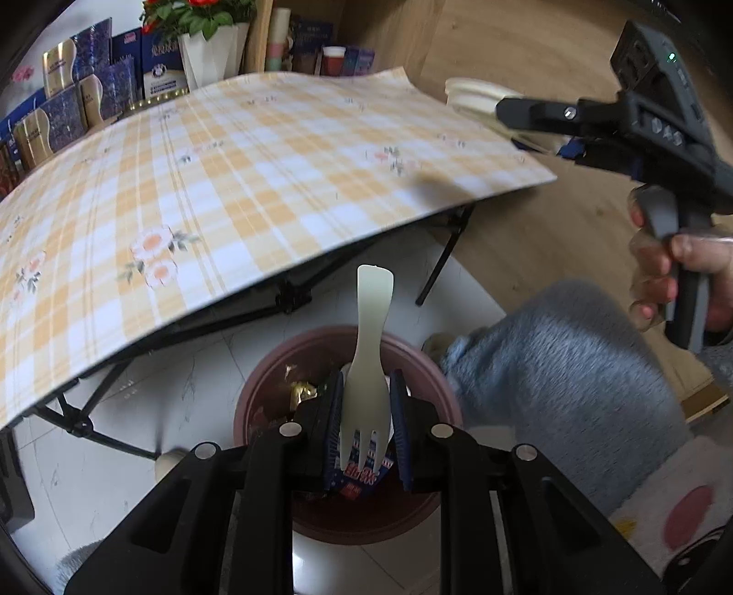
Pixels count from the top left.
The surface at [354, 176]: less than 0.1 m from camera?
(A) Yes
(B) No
(B)

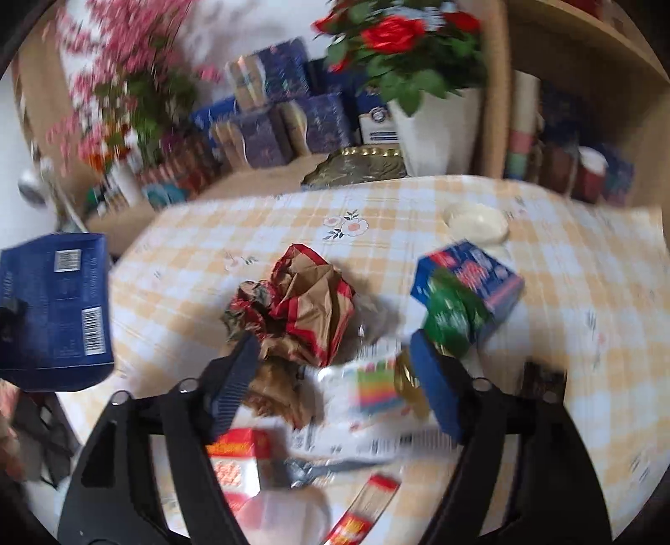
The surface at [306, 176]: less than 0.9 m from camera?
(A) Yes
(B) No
(A)

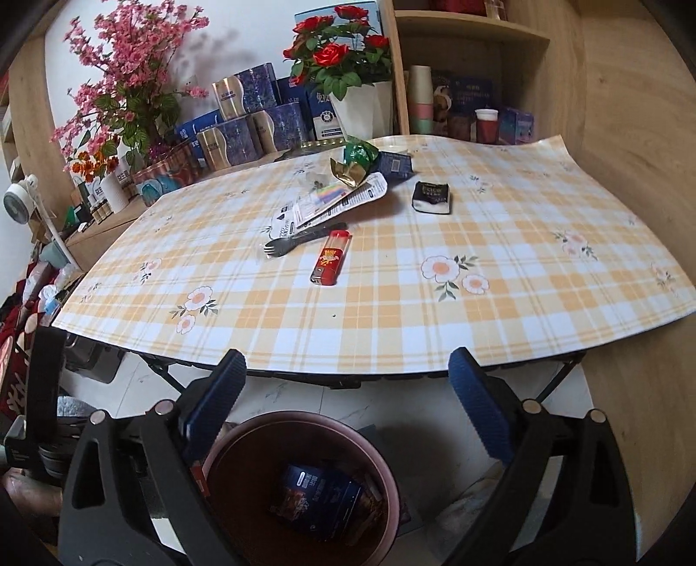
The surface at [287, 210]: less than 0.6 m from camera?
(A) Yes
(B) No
(A)

